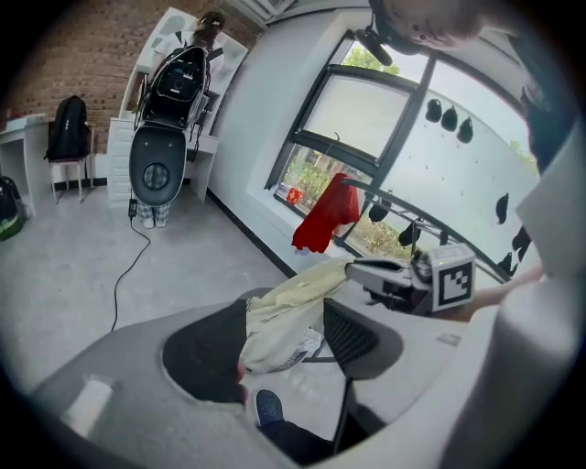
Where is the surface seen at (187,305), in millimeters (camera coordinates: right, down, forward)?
(-531, 377, 578)

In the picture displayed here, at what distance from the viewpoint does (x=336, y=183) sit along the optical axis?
0.462 metres

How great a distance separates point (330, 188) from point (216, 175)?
1.543 m

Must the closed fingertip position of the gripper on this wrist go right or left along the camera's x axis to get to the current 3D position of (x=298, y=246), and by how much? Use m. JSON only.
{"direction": "right", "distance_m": 0.037}

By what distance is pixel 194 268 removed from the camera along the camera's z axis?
2.548ft

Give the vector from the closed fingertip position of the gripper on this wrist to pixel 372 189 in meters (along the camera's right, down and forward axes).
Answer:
(0.222, -0.176, 0.231)

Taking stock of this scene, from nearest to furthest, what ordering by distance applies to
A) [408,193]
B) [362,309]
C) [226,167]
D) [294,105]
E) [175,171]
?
[362,309], [175,171], [408,193], [294,105], [226,167]

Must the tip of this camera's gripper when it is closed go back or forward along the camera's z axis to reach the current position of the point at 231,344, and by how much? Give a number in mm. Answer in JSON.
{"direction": "back", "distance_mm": 44}

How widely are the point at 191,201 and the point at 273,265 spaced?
1.199 meters

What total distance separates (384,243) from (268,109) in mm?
1525

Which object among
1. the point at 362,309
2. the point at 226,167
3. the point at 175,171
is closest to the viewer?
the point at 362,309

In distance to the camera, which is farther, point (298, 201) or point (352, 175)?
point (298, 201)

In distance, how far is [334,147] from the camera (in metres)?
1.013

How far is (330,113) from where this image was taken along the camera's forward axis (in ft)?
3.280

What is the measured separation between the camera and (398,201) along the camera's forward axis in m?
0.300

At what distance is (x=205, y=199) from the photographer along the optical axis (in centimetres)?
155.9

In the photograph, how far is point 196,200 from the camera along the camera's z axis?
1.445 m

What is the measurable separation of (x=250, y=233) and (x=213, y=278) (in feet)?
1.921

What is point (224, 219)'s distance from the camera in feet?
4.593

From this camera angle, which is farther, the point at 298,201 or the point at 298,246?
the point at 298,201

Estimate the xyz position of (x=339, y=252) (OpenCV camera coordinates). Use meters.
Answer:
(0.384, 0.145, 1.021)

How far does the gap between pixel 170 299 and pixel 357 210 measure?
98.3 cm

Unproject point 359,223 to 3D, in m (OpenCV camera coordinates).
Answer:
(0.599, -0.081, 1.106)

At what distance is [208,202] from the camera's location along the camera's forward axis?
1.520m

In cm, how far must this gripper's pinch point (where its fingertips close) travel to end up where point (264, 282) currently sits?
92.3

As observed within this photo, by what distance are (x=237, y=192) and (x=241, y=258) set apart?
679mm

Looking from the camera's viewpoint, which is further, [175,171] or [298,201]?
[298,201]
